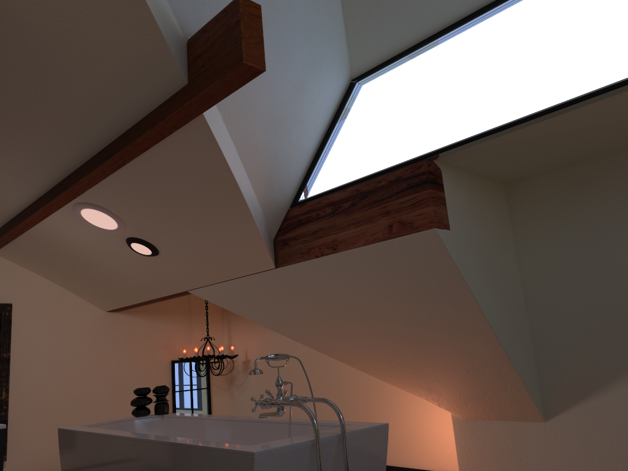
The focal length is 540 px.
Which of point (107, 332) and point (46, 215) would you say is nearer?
point (46, 215)

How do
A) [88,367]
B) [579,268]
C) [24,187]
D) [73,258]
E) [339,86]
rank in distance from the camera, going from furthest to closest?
[88,367] → [73,258] → [24,187] → [339,86] → [579,268]

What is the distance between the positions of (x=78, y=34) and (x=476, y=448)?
9.79 ft

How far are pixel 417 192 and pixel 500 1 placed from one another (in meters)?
0.95

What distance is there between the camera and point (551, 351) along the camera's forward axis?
9.68ft

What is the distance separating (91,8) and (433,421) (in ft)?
11.4

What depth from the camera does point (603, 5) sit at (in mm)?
2207

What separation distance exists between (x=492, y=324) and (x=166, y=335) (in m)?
3.82

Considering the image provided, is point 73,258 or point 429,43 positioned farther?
point 73,258

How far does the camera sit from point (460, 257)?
2.70m

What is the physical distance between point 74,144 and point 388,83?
1709mm

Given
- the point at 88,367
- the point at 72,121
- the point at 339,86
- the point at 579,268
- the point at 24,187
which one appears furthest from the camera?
the point at 88,367

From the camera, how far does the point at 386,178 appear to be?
9.41 feet

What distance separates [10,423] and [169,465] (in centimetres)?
281

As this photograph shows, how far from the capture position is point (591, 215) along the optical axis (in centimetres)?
285

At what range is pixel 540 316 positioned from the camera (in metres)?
3.00

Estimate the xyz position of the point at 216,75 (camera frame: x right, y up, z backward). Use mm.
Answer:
(-372, 698, -2082)

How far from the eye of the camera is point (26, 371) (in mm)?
4700

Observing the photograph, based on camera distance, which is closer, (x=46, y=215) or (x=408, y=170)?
(x=408, y=170)

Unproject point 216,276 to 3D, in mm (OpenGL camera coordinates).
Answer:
(-685, -138, -3828)

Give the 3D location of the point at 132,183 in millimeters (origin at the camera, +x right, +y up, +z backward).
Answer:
(-1024, 414, -3061)

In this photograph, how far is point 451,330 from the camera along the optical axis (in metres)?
2.93

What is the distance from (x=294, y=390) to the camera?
5.24m
